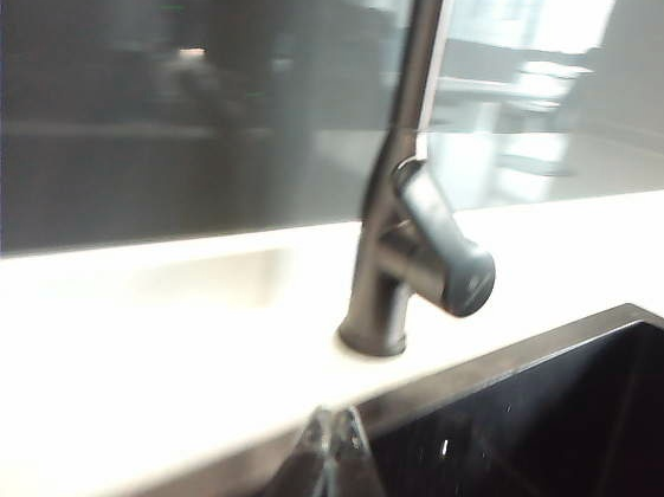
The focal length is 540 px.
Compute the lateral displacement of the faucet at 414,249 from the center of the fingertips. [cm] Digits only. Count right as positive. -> 2.2
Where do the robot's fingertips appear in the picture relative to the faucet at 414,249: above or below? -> below
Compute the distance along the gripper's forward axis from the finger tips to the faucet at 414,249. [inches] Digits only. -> 7.2
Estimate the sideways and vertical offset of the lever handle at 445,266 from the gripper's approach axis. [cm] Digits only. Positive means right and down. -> 3.7, 8.0
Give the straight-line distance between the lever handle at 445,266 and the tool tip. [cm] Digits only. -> 18.9
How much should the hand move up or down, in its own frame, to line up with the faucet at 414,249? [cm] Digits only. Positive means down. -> 8.0
